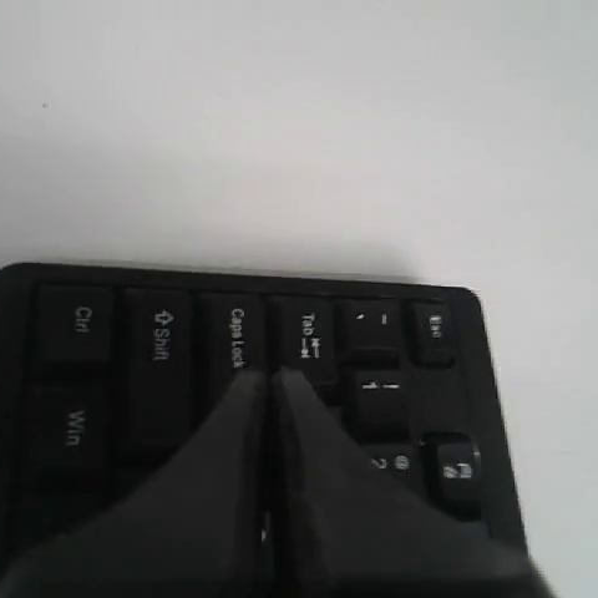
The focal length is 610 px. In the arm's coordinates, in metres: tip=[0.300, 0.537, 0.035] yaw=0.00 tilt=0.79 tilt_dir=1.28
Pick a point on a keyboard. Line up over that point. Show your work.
Keyboard: at (89, 370)
Where the gripper would land: (216, 466)
Error right in the image ≈ -0.035 m
Error up in the image ≈ 0.018 m
Image right, in the arm's axes = (cos(yaw), sin(yaw)) = (cos(0.00), sin(0.00)) = (1.000, 0.000)
Image up, in the arm's axes = (-sin(yaw), cos(yaw)) = (0.000, 1.000)
Move = error right × image right + error up × image up = -0.035 × (1.000, 0.000) + 0.018 × (0.000, 1.000) = (-0.035, 0.018) m
Goal = tip + move = (0.300, 0.537) + (-0.035, 0.018) = (0.265, 0.555) m
Distance to move = √((-0.035)² + 0.018²) = 0.039 m
Lined up before moving (within 0.02 m)? 0.039 ≥ 0.02, so no
